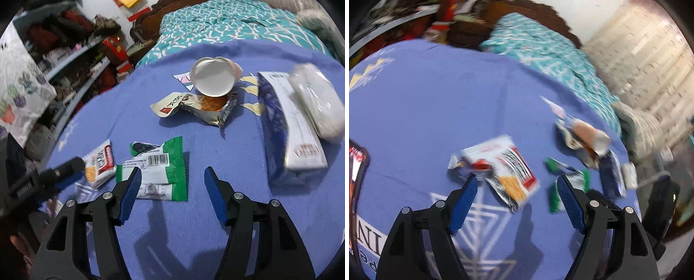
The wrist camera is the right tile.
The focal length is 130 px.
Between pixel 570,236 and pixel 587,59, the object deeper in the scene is pixel 587,59.
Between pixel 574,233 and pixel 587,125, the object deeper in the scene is pixel 587,125.
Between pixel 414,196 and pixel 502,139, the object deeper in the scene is pixel 502,139.
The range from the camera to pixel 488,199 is 0.134 meters.
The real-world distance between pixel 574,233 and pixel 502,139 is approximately 0.182 meters.
